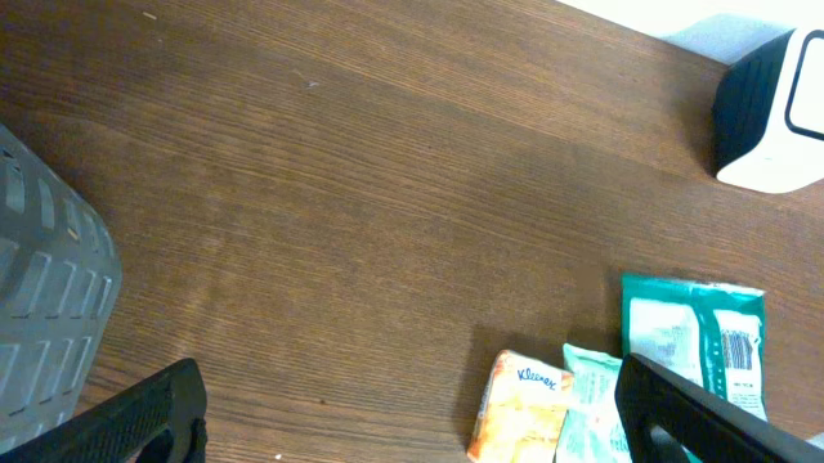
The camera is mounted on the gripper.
Assuming x increases rightward, does the barcode have a larger x-coordinate than the image's centre pixel?
yes
Taking the barcode as zero, is the gripper's sideways error toward the camera's right or left?
left
If the grey basket at column 61, row 272 were pushed to the right in the image, would it end up nearer the photo's centre?
yes
